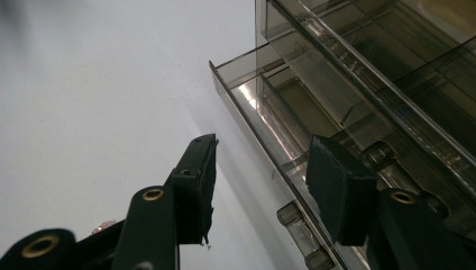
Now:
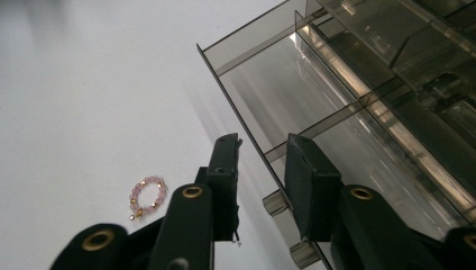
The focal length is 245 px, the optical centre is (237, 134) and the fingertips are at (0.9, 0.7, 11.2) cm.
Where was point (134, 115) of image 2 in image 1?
[94, 155]
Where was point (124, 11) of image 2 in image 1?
[86, 45]
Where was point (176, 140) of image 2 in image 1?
[137, 182]
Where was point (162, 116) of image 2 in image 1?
[123, 157]
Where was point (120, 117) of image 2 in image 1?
[79, 158]
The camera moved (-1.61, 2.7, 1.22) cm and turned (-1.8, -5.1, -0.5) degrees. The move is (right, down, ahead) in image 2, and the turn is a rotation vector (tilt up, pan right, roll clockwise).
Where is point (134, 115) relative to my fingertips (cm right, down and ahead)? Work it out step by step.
Match in image 1: (94, 155)
Lens distortion: small
With the camera's turn undone = (94, 155) rotated by (1.8, 5.1, 0.5) degrees = (122, 145)
Disparity in y = 145 − 115 = 30 px
Pixels from centre = 145 − 134 = 11 px
Depth = (focal length × move down − pixels from centre × move ahead) ÷ disparity = (245 × 2.7 − 11 × 1.22) ÷ 30 = (661.5 − 13.42) ÷ 30 = 648.08 ÷ 30 = 21.6 cm
Right of the camera = (x − centre x) × depth ÷ focal length = (134 − 237) × 21.6 ÷ 245 = -9.1 cm
Down from the camera = (y − centre y) × depth ÷ focal length = (115 − 134) × 21.6 ÷ 245 = -1.7 cm
From the fingertips = (right, down, depth) − fingertips = (-9.1, -1.7, 21.6) − (0.9, 0.7, 11.2) = (-10.0, -2.4, 10.4) cm
Would closing now pinch that exact spot? no
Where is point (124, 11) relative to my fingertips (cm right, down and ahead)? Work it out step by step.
Match in image 1: (86, 45)
Lens distortion: small
With the camera's turn undone = (86, 45) rotated by (1.8, 5.1, 0.5) degrees = (114, 40)
Disparity in y = 40 − 11 = 29 px
Pixels from centre = 40 − 134 = -94 px
Depth = (focal length × move down − pixels from centre × move ahead) ÷ disparity = (245 × 2.7 − (-94) × 1.22) ÷ 29 = (661.5 − (-114.68)) ÷ 29 = 776.18 ÷ 29 = 26.8 cm
Right of the camera ≈ -12.6 cm
Down from the camera ≈ -13.6 cm
From the fingertips = (right, down, depth) − fingertips = (-12.6, -13.6, 26.8) − (0.9, 0.7, 11.2) = (-13.5, -14.3, 15.6) cm
Would closing now pinch that exact spot? no
